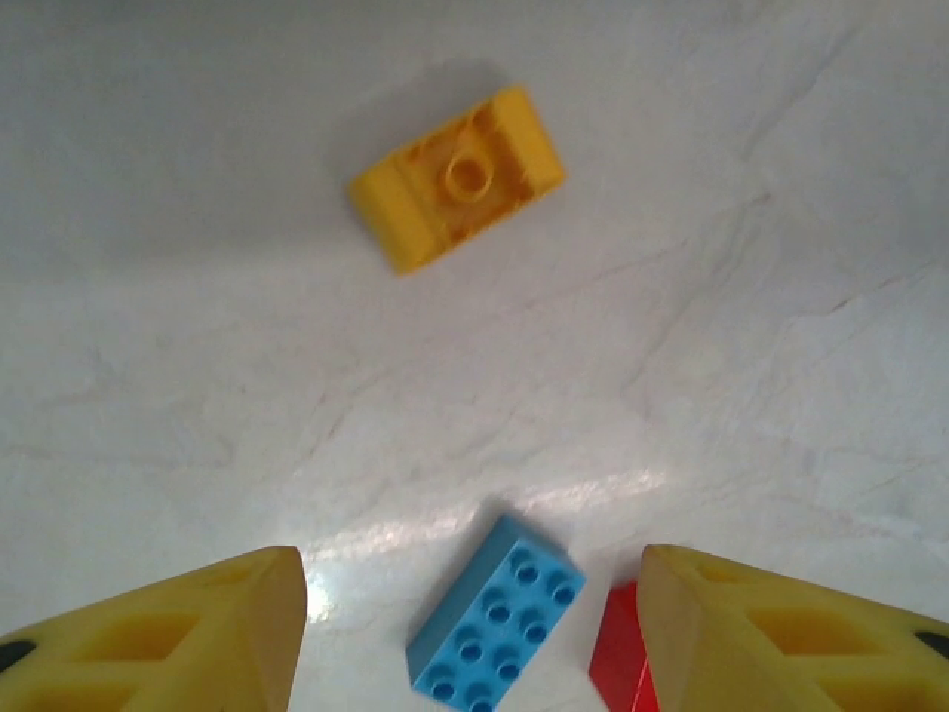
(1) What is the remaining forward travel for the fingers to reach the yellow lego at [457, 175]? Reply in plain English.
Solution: 10.6 cm along the approach axis.
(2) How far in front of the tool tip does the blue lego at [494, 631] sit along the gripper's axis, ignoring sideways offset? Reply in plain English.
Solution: Approximately 6.7 cm.
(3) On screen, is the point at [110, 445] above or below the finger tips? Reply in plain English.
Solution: In the photo, the point at [110, 445] is above the finger tips.
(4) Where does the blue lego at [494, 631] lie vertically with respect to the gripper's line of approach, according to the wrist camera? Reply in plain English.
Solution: Roughly 9.6 cm down.
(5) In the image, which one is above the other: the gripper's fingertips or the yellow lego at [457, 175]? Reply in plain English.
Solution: The yellow lego at [457, 175] appears above the gripper's fingertips in the image.
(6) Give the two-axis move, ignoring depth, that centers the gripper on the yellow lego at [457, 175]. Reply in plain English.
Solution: Correction is 0.3 cm left and 4.6 cm up.
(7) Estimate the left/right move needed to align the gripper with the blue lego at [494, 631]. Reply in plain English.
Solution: 0.9 cm right to line up with the blue lego at [494, 631].
